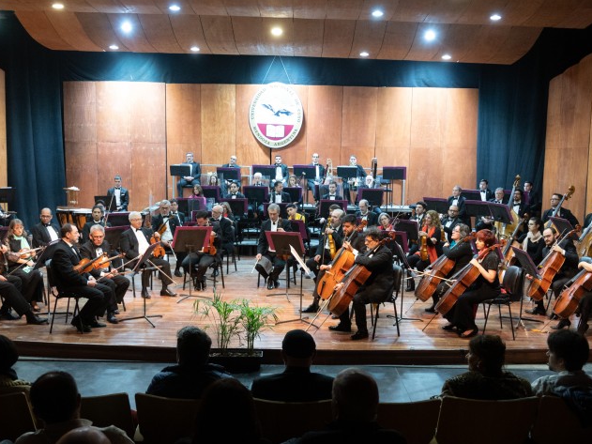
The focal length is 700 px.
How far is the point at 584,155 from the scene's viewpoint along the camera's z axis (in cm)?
1387

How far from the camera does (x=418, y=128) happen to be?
17.0 metres

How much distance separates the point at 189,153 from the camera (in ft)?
53.9

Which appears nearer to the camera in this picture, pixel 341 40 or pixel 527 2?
pixel 527 2

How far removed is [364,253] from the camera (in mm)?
7284

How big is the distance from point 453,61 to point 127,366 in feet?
40.8

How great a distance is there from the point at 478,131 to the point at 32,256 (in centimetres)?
1156

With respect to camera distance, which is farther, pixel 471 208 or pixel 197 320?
pixel 471 208

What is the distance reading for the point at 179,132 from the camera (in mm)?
16941

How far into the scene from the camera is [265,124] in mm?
16927

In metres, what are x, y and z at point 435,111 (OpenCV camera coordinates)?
(3.35, -2.64, 17.04)

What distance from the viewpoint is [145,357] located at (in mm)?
6725

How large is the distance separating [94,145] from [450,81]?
28.4 feet

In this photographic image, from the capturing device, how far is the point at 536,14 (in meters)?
12.2

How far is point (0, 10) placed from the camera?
13.2 metres

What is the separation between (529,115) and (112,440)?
1528 centimetres

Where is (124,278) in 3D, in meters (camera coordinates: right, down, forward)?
(-1.97, 0.65, 8.06)

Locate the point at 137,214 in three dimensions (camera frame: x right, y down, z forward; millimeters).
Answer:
(-2053, -94, 9129)

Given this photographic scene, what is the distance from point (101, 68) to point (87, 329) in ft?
35.6

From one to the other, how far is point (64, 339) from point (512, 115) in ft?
41.9

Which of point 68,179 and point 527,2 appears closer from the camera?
point 527,2

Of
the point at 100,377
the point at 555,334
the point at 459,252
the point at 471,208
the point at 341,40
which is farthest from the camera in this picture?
the point at 341,40

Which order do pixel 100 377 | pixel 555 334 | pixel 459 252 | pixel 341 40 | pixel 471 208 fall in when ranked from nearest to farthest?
pixel 555 334
pixel 100 377
pixel 459 252
pixel 471 208
pixel 341 40
